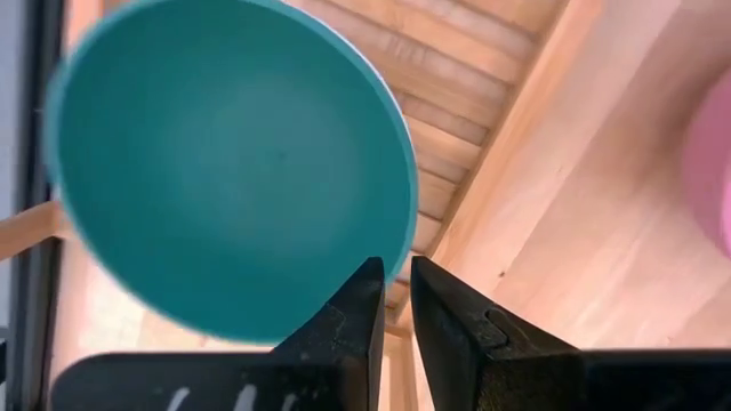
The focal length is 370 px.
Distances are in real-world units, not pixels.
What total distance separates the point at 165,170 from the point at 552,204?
8.84 inches

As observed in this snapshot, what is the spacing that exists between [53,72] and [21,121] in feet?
0.13

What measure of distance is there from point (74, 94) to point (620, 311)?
1.112 feet

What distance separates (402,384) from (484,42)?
0.20 meters

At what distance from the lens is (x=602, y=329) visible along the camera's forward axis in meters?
0.27

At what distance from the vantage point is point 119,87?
14.1 cm

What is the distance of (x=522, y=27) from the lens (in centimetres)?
19.7

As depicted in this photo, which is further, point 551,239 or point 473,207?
point 551,239

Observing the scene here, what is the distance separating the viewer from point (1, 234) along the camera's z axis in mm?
198

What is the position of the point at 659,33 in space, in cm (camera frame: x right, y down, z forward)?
(15.9, -9.6, 20.0)

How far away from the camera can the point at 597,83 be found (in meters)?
0.21

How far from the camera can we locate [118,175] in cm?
15.8

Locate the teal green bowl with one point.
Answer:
[229,160]

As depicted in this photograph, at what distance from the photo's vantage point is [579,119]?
0.22 meters

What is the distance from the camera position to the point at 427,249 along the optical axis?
0.810ft

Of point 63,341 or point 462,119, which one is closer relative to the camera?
point 462,119

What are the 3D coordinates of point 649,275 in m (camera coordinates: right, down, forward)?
(0.195, 0.046, 0.254)

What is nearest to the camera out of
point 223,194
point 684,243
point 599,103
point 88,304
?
point 223,194
